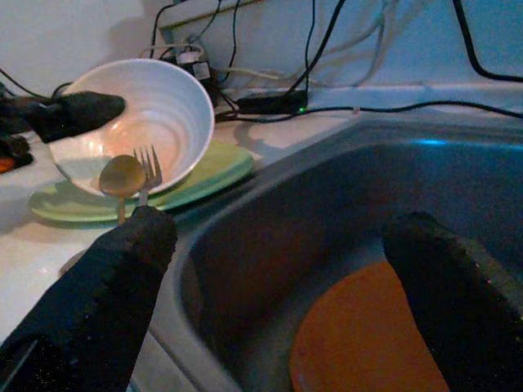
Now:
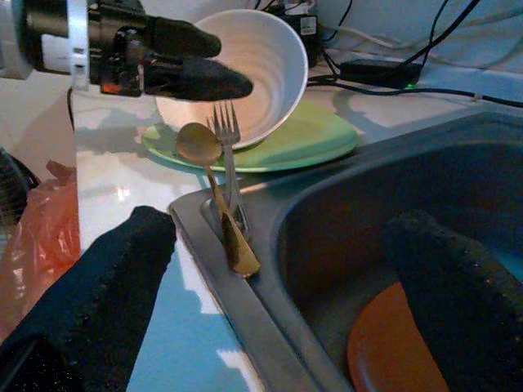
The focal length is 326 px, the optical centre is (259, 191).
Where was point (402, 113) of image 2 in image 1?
[296, 133]
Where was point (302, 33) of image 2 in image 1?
[197, 77]
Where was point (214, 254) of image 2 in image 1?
hidden
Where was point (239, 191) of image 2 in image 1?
hidden
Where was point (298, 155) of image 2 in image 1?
[200, 188]
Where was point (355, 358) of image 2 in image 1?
[300, 378]
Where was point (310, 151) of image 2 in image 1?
[211, 183]
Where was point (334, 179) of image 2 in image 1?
[237, 204]
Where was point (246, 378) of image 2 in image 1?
out of view
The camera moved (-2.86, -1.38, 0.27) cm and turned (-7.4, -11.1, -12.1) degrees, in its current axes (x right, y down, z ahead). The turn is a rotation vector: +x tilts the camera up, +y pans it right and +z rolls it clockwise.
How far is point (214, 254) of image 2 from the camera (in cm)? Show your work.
In image 1: hidden, so can't triangulate
Depth ≈ 21.5 cm
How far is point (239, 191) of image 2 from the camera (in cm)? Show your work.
In image 1: hidden, so can't triangulate
Depth ≈ 27.3 cm
